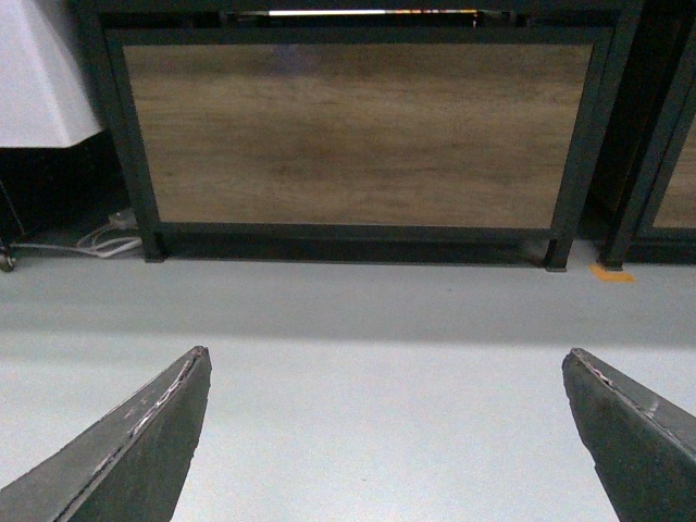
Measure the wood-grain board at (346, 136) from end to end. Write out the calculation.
True size: about 94.3 cm
Endpoints: (143, 136), (570, 136)
Size in pixels = 570 - 143 = 427 px
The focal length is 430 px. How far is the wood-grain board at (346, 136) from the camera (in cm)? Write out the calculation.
Distance from the camera = focal length * true size / size in pixels = 430 * 94.3 / 427 = 95.0 cm
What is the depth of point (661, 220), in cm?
106.1
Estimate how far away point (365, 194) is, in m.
1.019
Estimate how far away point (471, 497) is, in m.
0.599
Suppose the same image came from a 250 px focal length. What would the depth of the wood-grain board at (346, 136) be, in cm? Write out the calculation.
Distance from the camera = focal length * true size / size in pixels = 250 * 94.3 / 427 = 55.2 cm
